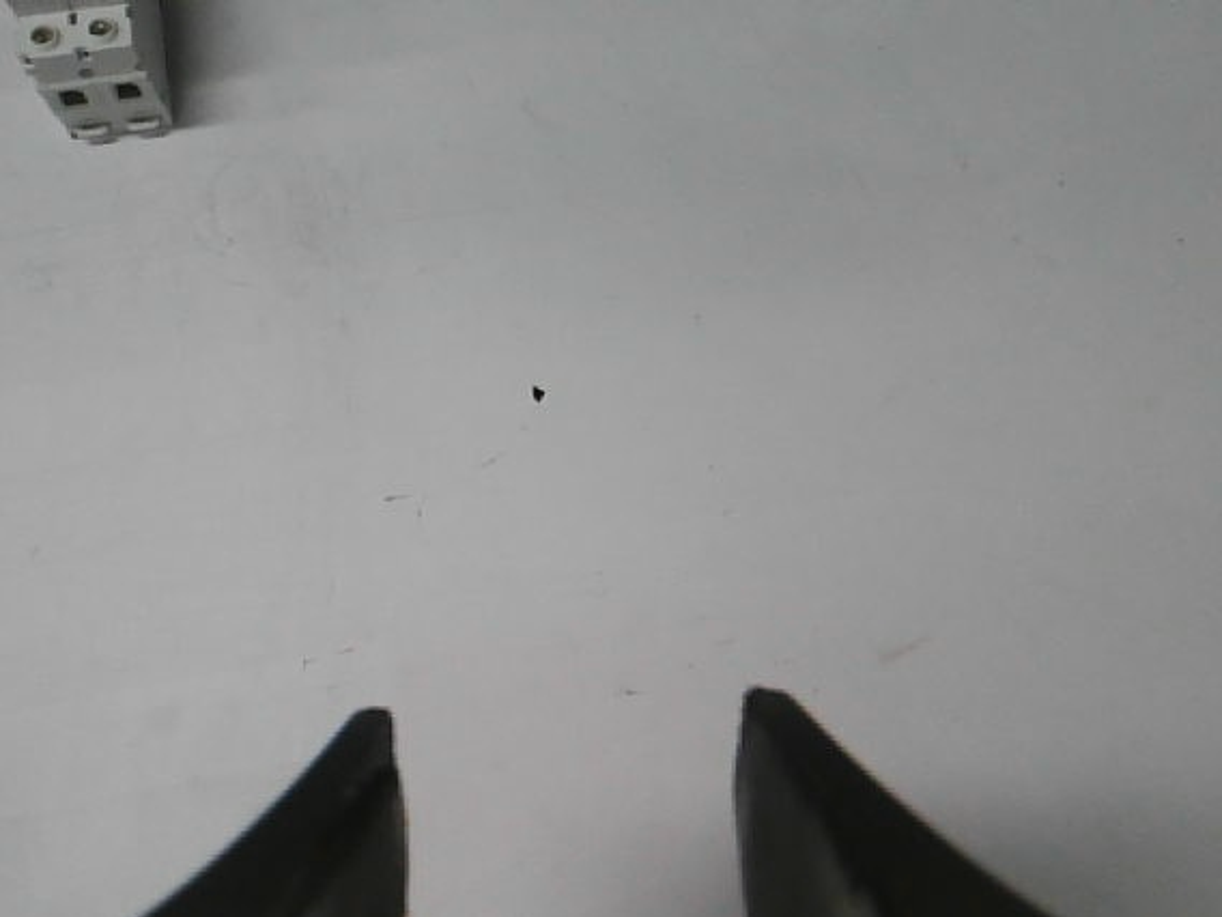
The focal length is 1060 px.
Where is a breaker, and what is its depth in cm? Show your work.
Location: (91, 61)
Endpoints: (29, 75), (167, 56)
Size in the image = √((167 − 29)² + (75 − 56)²) = 139 px
Actual size ≈ 4.7 cm
Distance = focal length × actual size ÷ size in the image = 1060 × 4.7 ÷ 139 = 35.8 cm
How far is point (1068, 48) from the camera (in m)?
0.41
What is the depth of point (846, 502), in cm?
34.3
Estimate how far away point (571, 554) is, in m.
0.33
